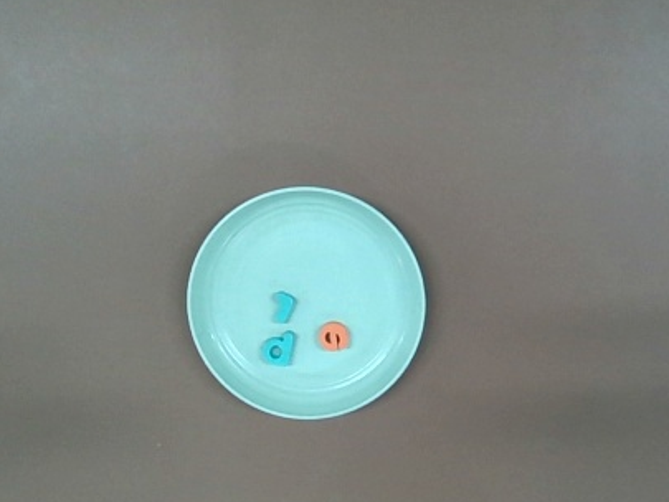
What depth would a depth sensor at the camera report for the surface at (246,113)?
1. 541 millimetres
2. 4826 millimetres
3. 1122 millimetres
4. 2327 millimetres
1.
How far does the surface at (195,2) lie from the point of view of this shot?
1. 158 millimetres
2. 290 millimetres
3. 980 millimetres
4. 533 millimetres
4.
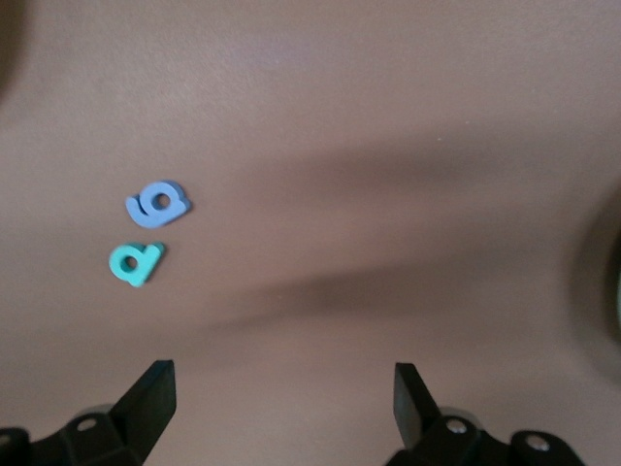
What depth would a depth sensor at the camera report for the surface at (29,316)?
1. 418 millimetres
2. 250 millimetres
2.
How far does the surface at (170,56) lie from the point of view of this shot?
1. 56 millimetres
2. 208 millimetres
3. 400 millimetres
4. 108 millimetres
2.
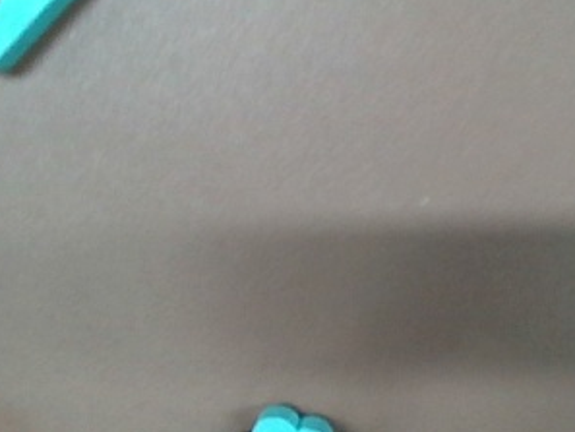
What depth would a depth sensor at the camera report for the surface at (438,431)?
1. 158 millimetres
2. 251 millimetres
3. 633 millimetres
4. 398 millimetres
1.
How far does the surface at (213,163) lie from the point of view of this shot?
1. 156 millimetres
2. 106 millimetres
1.
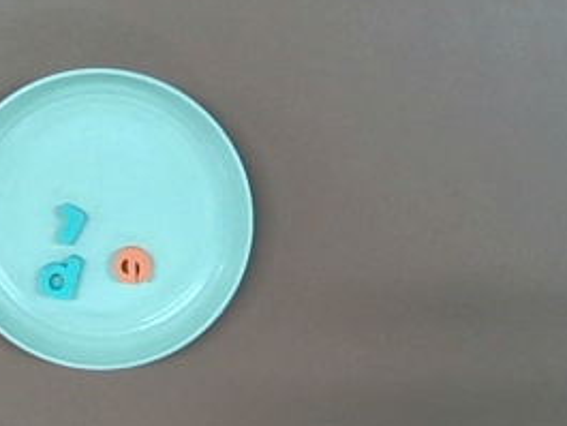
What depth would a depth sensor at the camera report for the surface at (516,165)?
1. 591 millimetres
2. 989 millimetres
1.
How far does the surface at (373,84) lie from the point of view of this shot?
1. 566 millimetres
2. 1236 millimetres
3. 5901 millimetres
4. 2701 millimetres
1.
